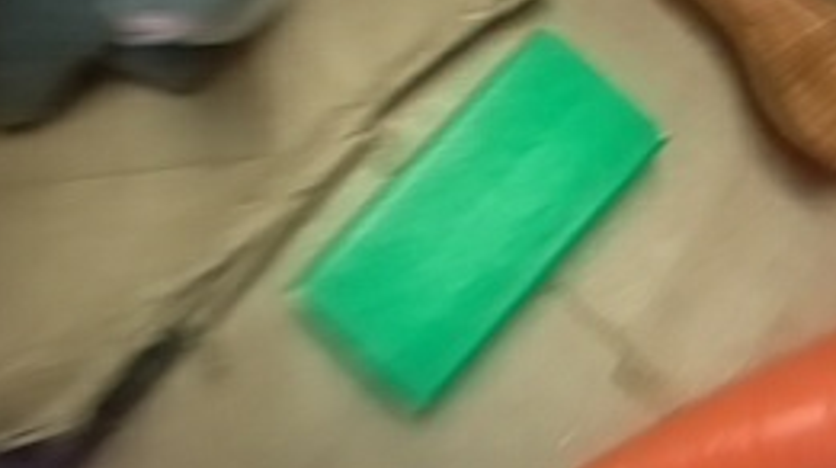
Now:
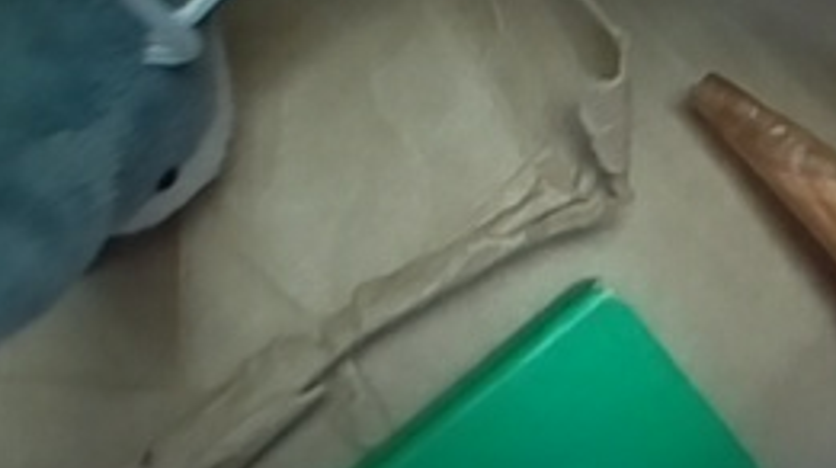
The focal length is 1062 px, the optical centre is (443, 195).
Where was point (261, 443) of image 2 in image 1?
[332, 177]
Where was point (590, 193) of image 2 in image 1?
out of view
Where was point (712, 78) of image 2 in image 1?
out of view
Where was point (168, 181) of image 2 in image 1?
out of view
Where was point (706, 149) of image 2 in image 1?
out of view
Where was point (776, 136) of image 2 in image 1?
out of view
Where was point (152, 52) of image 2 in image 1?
out of view
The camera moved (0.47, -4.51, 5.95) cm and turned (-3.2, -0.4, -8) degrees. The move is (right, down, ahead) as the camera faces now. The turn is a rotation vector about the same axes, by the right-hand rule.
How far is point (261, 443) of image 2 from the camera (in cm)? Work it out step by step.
Match in image 1: (332, 177)
Lens distortion: small
Without the rotation = (332, 177) rotated by (3.2, 0.4, 8) degrees = (347, 103)
Shift in y = 103 − 443 = -340 px
Pixels from centre = 103 − 195 = -92 px
Depth = (focal length × move down − pixels from centre × move ahead) ÷ shift = (1062 × (-4.51) − (-92) × 5.95) ÷ (-340) = (-4789.62 − (-547.4)) ÷ (-340) = -4242.22 ÷ (-340) = 12.5 cm
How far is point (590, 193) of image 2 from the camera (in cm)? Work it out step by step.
Match in image 1: out of view, so can't triangulate
Depth by eye ≈ 12.4 cm
